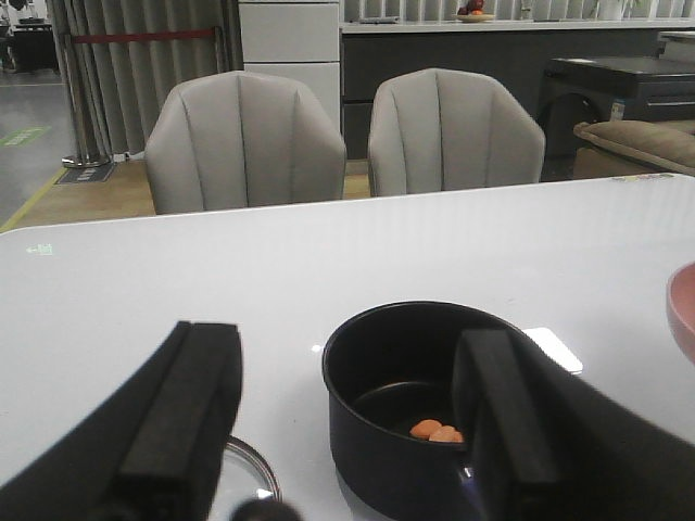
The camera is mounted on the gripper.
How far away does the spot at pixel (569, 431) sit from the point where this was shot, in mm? 81 mm
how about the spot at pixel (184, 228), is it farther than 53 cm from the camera yes
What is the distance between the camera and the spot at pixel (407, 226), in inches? 33.5 in
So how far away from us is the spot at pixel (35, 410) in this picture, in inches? 18.7 in
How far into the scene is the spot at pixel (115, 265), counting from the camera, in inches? 28.6 in
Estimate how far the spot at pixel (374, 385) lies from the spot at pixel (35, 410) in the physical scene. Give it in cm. 30.1 cm
